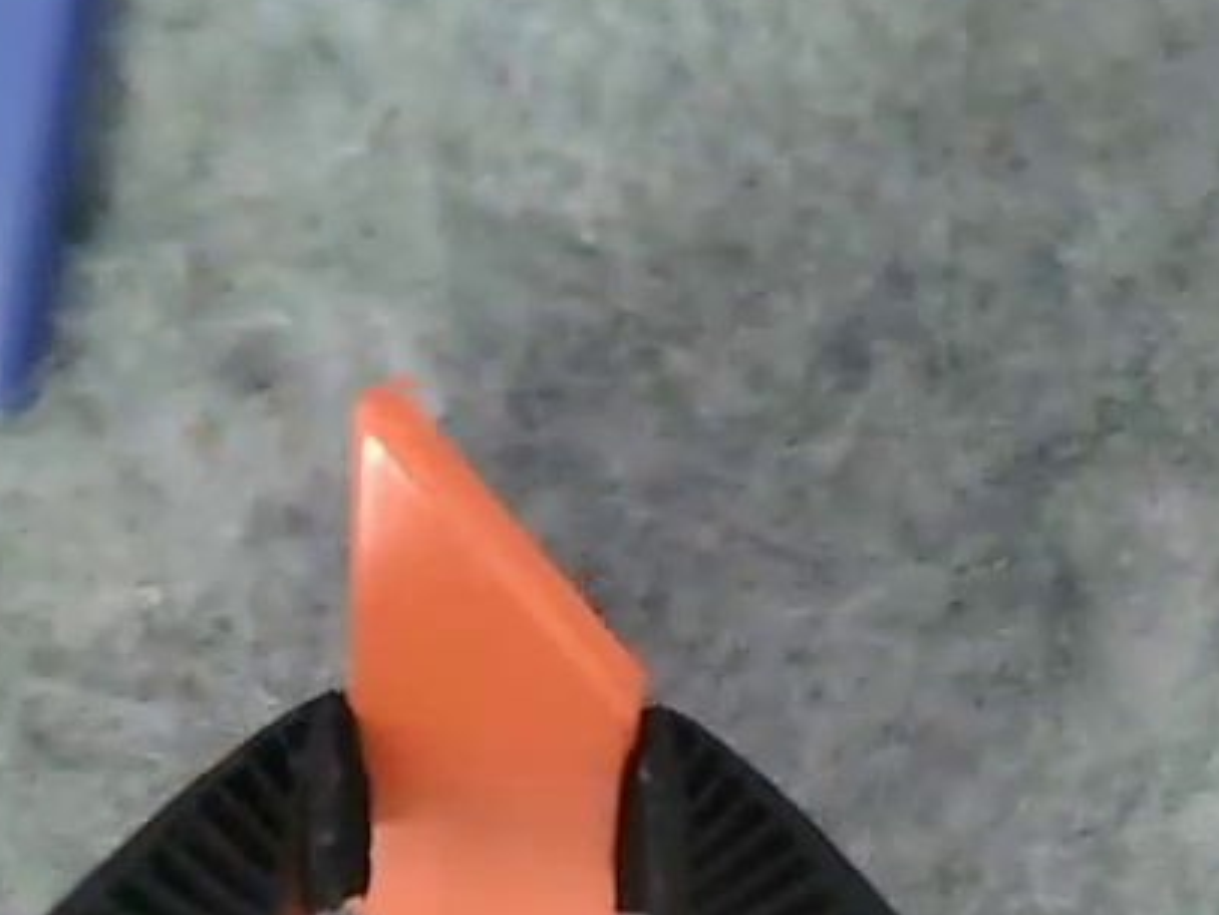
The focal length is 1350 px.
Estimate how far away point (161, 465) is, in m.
0.141
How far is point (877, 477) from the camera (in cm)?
14.7
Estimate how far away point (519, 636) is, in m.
0.118
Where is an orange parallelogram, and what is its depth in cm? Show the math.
Pixel: (495, 696)
Endpoints: (366, 760), (622, 766)
Span in the image = √((622 - 366)² + (766 - 760)²) = 256 px
True span ≈ 2.4 cm
Depth = focal length × true span / span in the image = 1350 × 2.4 / 256 = 12.7 cm
